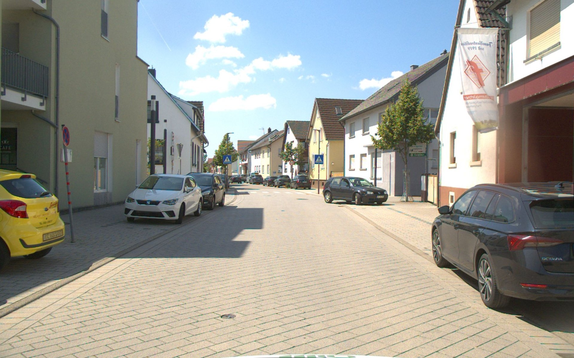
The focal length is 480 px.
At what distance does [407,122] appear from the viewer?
28.1 meters

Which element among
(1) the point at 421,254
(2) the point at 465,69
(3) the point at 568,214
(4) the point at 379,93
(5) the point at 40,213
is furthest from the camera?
(4) the point at 379,93

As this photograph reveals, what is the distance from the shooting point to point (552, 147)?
1424cm

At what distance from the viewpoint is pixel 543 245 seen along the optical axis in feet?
17.1

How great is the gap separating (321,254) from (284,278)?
2.56 meters

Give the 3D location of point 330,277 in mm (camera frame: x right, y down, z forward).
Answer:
(594, 1473, 7345)

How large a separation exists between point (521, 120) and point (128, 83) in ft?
53.6

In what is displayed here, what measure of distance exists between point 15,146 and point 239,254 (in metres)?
13.2

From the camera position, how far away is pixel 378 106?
125 ft

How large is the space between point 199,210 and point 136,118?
793 centimetres

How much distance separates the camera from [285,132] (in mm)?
71988

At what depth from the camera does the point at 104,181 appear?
20.2 metres

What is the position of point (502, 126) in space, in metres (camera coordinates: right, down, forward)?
(6.37, -1.41, 14.56)

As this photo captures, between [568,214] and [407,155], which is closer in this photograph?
[568,214]

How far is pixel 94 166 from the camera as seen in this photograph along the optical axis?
1834 cm

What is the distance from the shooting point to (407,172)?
92.3ft

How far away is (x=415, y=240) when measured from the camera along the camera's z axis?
11.8m

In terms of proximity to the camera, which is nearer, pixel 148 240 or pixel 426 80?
pixel 148 240

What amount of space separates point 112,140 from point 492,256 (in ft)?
57.8

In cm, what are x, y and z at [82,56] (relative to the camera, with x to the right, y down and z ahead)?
(-751, -409, 1735)

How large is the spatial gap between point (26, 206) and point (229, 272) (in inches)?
128

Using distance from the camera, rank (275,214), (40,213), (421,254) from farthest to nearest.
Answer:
(275,214)
(421,254)
(40,213)

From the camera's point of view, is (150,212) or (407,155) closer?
(150,212)
